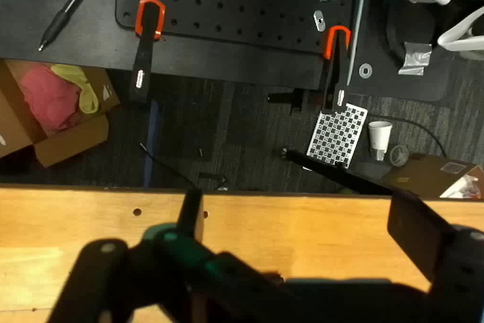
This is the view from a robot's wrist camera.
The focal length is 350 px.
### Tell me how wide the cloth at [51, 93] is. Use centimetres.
19

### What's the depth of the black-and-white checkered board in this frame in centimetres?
151

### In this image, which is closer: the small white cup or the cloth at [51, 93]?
cloth

